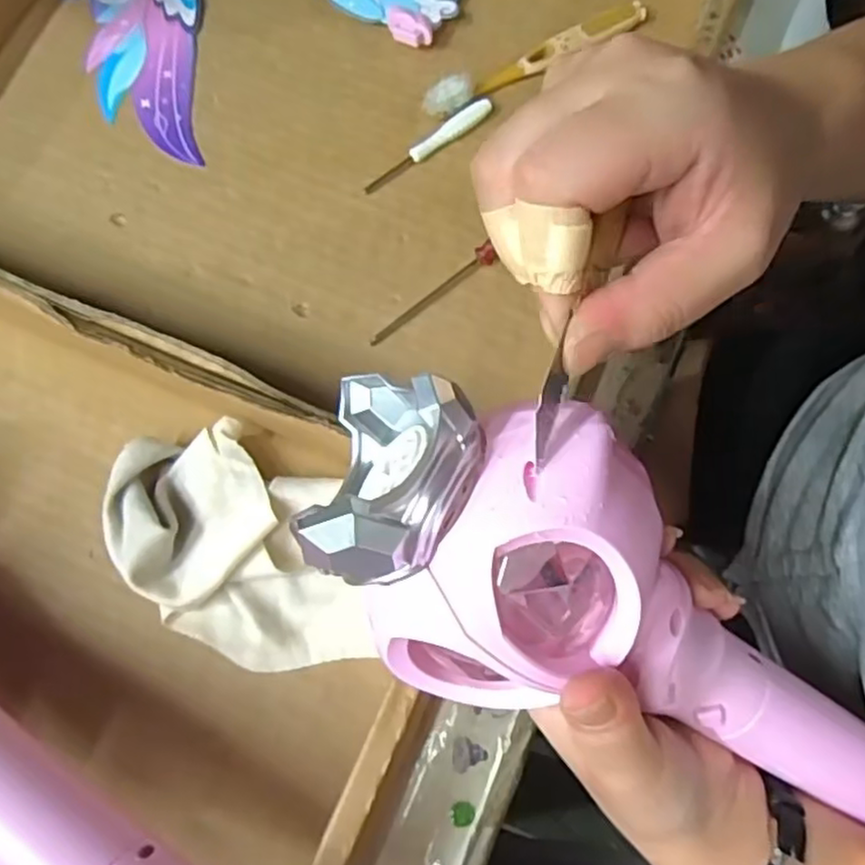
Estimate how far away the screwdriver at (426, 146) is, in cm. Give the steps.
Edge pixels: (365, 194), (492, 101)
Physical size parallel to the image plane: about 8.4 cm
Size in the image = sqrt((492 - 365)^2 + (194 - 101)^2) = 157 px
Focal length: about 700 px
Distance = focal length * physical size / size in the image = 700 * 8.4 / 157 = 37.5 cm
